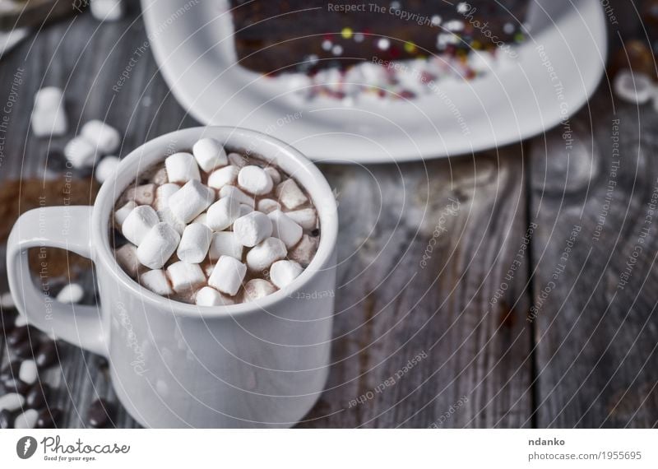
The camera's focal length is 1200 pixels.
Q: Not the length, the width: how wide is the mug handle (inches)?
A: 1.2
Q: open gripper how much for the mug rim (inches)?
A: 3.2
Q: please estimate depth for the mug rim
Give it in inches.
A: 16.5
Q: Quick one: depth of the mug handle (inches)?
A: 17.1
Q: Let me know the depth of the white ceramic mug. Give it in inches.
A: 15.7
